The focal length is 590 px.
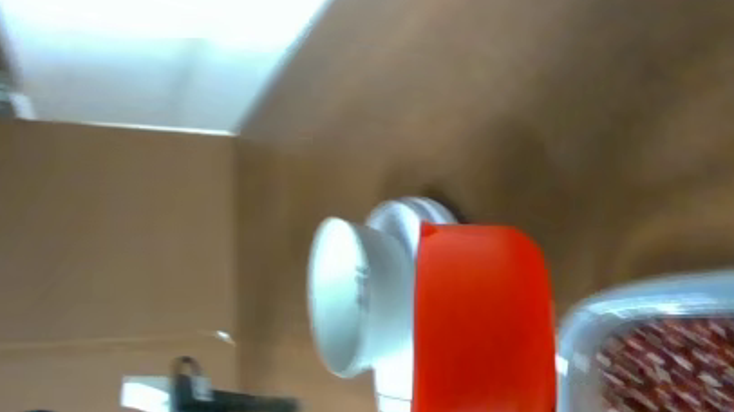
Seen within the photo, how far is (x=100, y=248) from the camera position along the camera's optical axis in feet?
3.745

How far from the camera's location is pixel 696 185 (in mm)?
264

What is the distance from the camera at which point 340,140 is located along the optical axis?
27.71 inches

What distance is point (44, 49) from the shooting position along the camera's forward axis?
2.923 feet

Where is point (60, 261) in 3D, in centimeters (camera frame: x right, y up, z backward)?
(-55.3, -10.3, -111.6)

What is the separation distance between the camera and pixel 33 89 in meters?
1.020

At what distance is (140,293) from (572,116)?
1002mm

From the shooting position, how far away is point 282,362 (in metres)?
0.904

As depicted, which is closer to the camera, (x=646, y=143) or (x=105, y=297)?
(x=646, y=143)

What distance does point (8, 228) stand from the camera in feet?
3.595

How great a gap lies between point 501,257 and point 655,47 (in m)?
0.235

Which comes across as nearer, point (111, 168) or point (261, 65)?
point (261, 65)

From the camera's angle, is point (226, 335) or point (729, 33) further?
point (226, 335)

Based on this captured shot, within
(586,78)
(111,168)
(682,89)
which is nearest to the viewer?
(682,89)

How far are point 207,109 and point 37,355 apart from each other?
1.742 ft

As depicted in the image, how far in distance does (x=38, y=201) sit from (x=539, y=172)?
1.027 meters

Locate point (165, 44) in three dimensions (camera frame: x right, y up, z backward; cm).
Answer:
(-28.1, 22.7, -87.5)

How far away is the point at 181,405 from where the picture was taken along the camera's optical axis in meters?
0.413

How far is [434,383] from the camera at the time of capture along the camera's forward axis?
10.0cm

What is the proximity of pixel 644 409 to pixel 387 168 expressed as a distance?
0.385 meters

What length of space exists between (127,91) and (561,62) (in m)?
0.853

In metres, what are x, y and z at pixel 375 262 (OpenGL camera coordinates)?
(0.007, -0.040, -0.412)

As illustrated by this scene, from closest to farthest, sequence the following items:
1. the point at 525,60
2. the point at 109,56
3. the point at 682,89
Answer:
the point at 682,89 < the point at 525,60 < the point at 109,56
